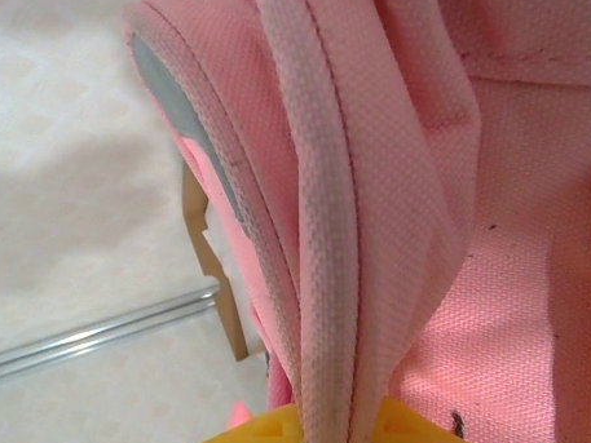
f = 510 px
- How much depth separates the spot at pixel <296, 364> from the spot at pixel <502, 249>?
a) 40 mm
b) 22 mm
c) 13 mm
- a
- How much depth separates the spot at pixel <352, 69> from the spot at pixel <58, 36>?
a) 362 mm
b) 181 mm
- a
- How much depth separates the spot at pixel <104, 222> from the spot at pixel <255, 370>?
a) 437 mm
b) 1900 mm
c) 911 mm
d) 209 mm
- d
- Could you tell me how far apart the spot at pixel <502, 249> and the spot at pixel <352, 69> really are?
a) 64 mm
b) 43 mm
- a
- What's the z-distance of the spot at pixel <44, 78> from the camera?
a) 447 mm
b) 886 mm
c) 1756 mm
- a
